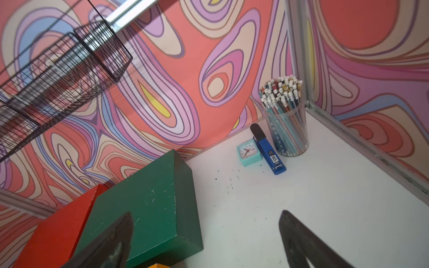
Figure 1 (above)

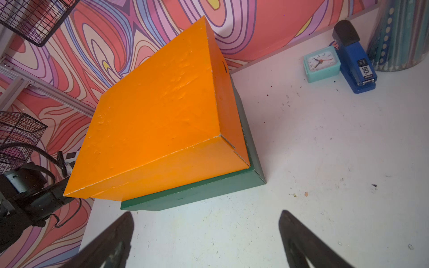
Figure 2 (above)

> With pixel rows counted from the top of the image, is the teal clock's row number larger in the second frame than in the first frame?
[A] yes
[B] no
[B]
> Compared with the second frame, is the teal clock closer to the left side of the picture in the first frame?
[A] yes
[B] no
[A]
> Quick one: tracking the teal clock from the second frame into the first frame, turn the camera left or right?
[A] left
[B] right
[A]
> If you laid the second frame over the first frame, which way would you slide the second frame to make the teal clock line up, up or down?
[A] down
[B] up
[A]
